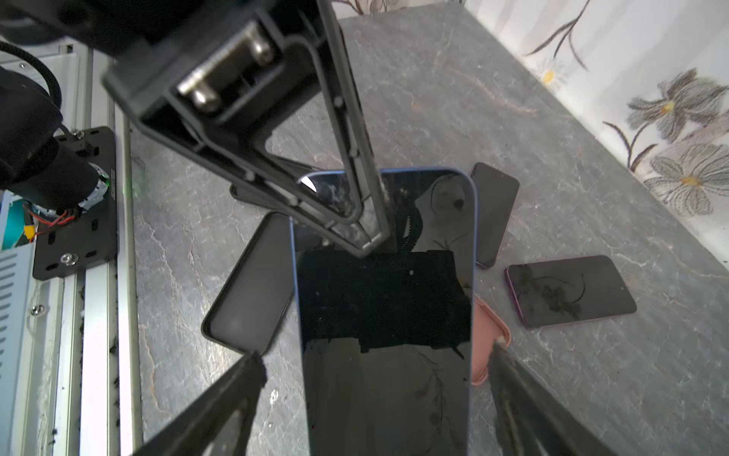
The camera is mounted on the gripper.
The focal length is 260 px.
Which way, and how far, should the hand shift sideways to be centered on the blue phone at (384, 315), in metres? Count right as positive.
0.006
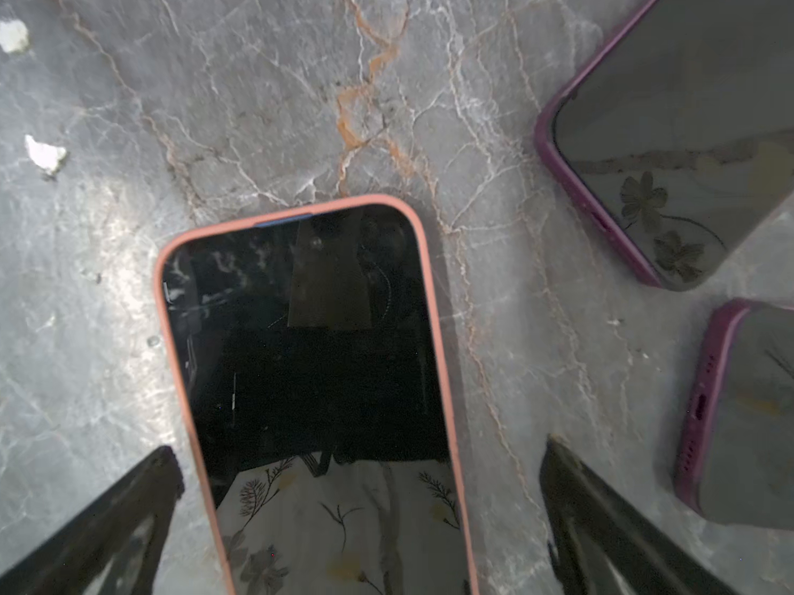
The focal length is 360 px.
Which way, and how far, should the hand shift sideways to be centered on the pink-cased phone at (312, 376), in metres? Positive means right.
-0.011
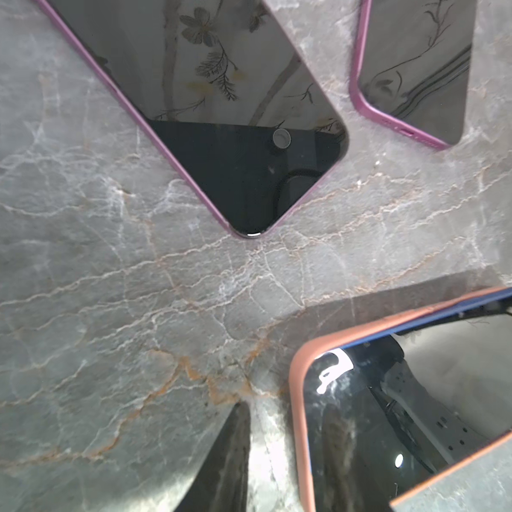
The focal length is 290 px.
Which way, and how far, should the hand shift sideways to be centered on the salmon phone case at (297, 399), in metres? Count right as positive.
0.006
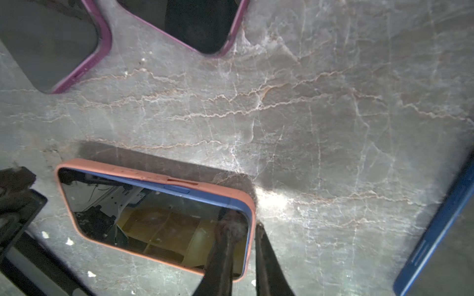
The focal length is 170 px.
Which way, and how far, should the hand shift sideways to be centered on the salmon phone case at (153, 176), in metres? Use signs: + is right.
-0.062
